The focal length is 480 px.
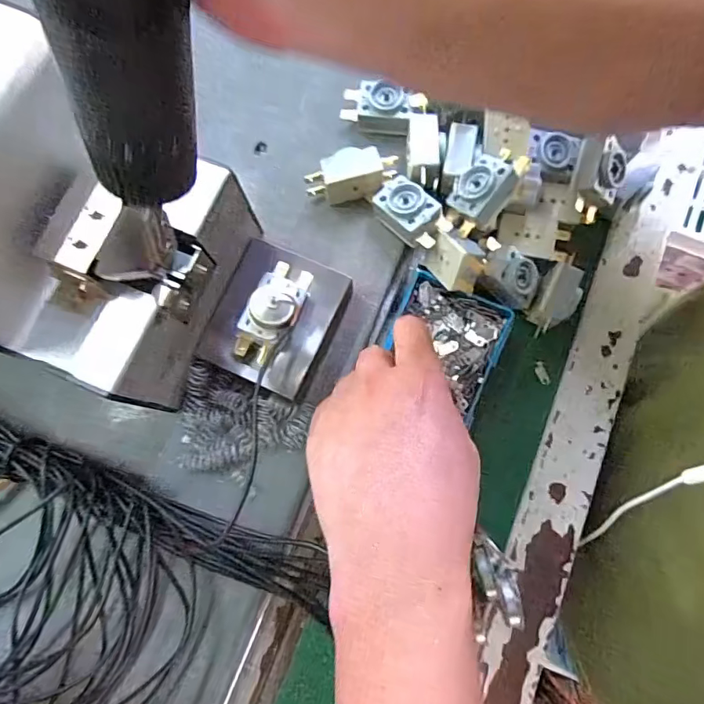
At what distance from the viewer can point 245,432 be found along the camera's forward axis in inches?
11.19

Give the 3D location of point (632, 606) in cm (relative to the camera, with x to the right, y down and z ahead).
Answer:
(16.8, 15.3, 28.9)

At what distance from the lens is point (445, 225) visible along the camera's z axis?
299 mm

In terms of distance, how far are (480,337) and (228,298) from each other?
161 mm

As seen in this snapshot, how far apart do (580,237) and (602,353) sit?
0.270ft

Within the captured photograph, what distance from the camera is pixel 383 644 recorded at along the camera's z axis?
0.172m

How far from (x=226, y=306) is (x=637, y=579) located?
300 millimetres

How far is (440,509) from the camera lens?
0.198m

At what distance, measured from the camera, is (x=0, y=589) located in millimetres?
279

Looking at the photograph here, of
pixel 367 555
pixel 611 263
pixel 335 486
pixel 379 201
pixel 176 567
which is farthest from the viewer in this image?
pixel 611 263

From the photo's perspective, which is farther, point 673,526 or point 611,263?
point 611,263

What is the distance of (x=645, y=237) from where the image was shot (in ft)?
1.117

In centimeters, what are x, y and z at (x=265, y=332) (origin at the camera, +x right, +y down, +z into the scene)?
(-4.8, -1.1, 26.8)

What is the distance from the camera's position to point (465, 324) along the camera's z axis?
31.8cm

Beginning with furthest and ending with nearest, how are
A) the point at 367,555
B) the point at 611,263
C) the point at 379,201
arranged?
the point at 611,263
the point at 379,201
the point at 367,555

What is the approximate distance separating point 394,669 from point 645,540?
0.696ft

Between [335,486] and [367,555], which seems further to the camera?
[335,486]

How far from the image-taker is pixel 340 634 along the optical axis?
0.600 ft

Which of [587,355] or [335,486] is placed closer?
[335,486]

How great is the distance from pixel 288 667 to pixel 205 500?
11.6 centimetres

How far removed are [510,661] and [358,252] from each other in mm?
269

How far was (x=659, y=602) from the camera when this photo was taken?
273 millimetres

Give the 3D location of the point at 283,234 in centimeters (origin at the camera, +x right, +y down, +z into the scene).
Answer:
(-4.6, -7.9, 32.3)
